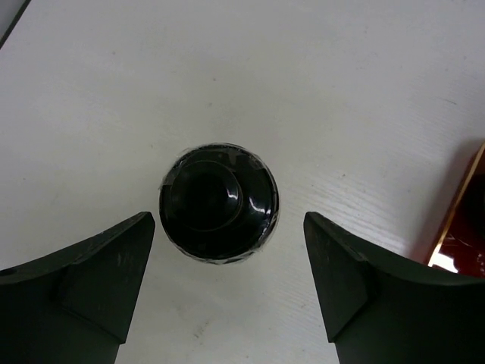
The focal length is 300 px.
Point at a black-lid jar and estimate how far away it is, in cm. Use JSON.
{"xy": [220, 199], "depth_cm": 11.1}
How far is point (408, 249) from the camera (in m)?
0.235
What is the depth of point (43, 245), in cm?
24.8
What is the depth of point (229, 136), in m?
0.255
